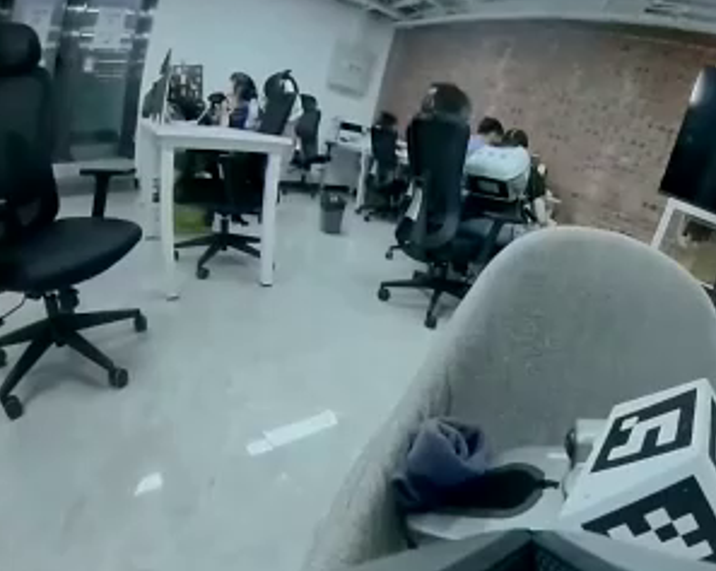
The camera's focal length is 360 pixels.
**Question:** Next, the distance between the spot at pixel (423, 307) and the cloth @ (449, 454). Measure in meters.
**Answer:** Roughly 1.85 m

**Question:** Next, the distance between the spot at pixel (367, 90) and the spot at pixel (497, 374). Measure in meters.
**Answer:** Roughly 5.66 m

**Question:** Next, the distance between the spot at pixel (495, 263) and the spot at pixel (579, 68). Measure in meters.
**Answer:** Roughly 3.55 m

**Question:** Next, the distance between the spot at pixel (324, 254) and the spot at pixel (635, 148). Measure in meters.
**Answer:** Roughly 2.53 m

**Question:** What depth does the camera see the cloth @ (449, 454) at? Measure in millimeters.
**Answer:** Roughly 207 mm

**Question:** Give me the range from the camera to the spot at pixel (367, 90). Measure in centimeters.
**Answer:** Roughly 519 cm

